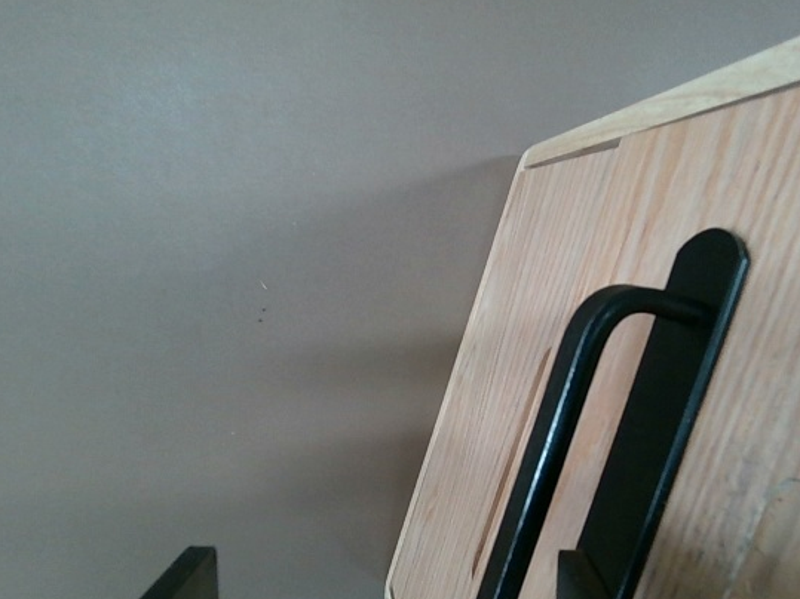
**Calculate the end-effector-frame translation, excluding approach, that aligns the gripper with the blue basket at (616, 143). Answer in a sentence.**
I can't spot any blue basket.

